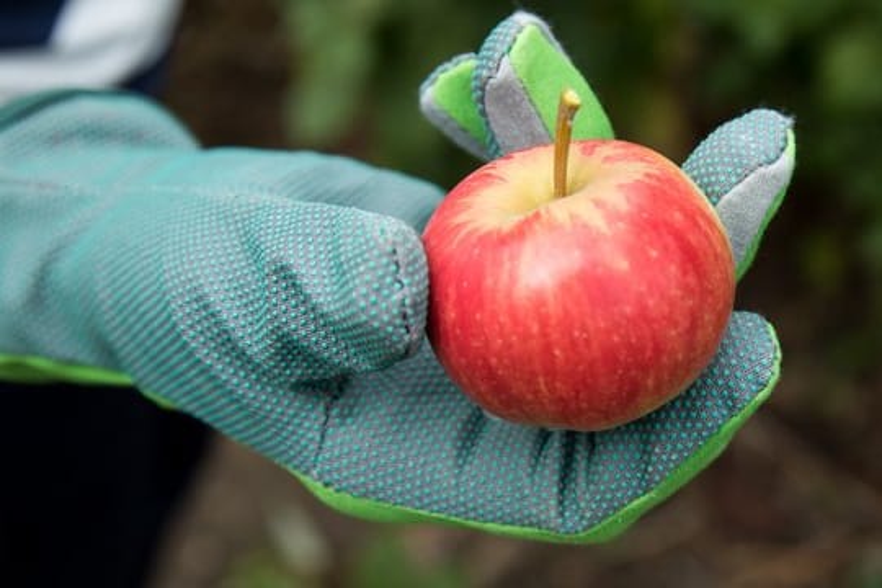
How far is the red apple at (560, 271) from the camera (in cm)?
44.3
